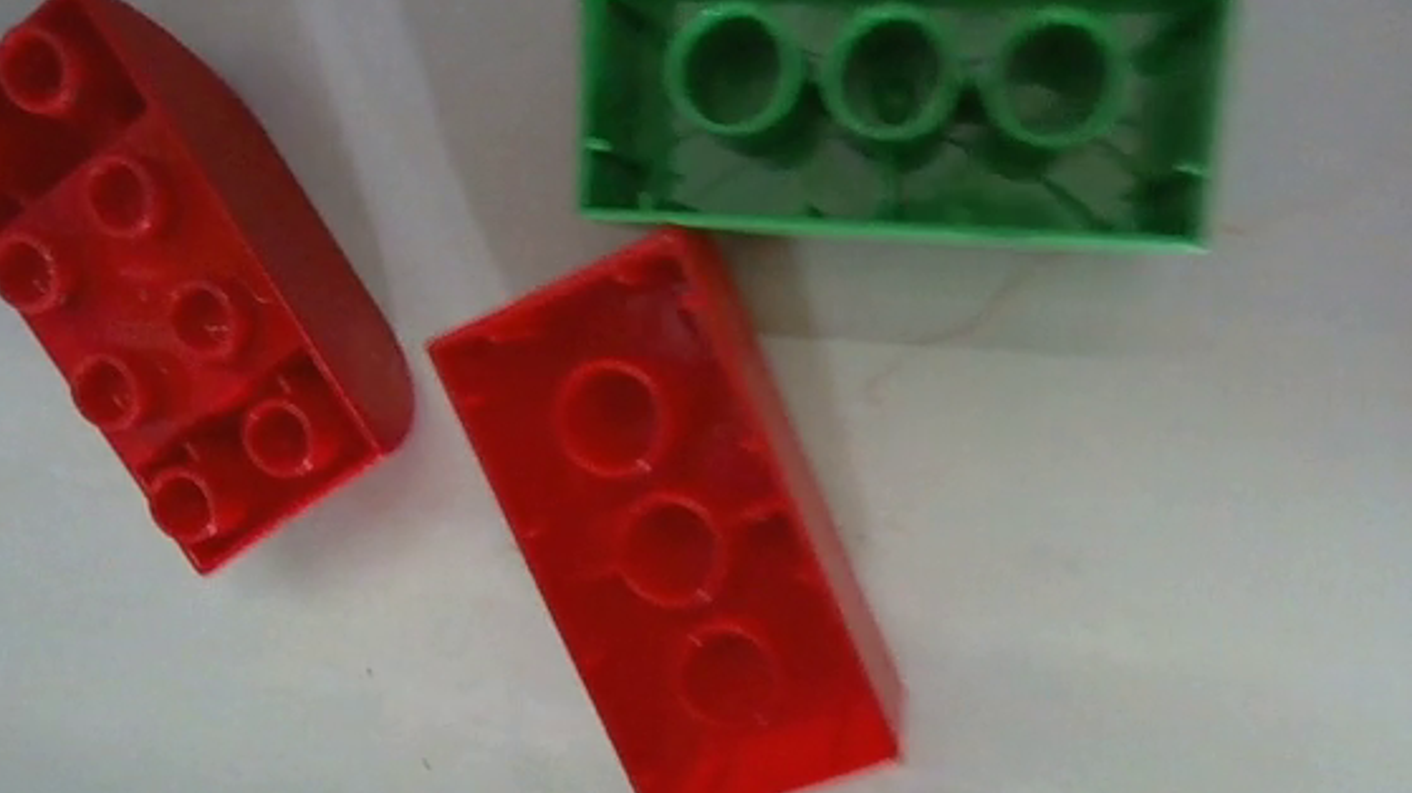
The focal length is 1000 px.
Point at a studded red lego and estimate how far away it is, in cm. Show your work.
Position in the image: (185, 271)
Edge pixels: (43, 345), (291, 175)
Size in the image = sqrt((291 - 43)^2 + (345 - 175)^2) = 301 px
Physical size ≈ 3.6 cm
Distance = focal length * physical size / size in the image = 1000 * 3.6 / 301 = 12.0 cm
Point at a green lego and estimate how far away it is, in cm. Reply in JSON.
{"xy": [910, 74], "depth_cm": 10.1}
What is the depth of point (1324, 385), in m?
0.12
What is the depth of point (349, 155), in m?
0.13
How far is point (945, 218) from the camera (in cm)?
10.7
